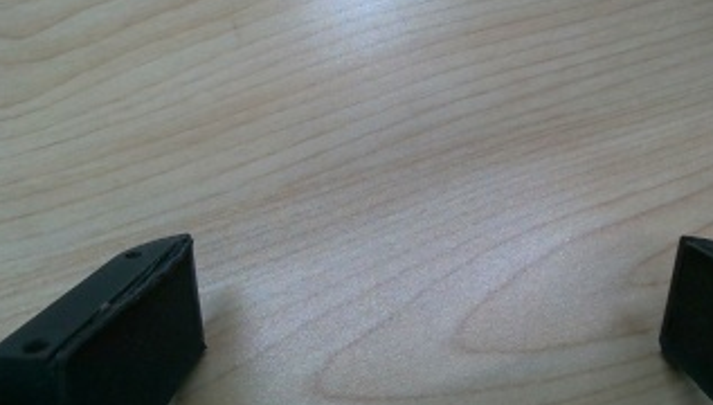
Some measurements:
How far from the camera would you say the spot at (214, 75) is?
132mm
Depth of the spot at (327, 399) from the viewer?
91mm
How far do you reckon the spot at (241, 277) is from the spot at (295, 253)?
12mm
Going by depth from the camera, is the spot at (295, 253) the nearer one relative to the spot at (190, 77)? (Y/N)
Y
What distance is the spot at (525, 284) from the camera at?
100mm
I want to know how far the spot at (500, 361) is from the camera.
92mm
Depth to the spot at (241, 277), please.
104mm
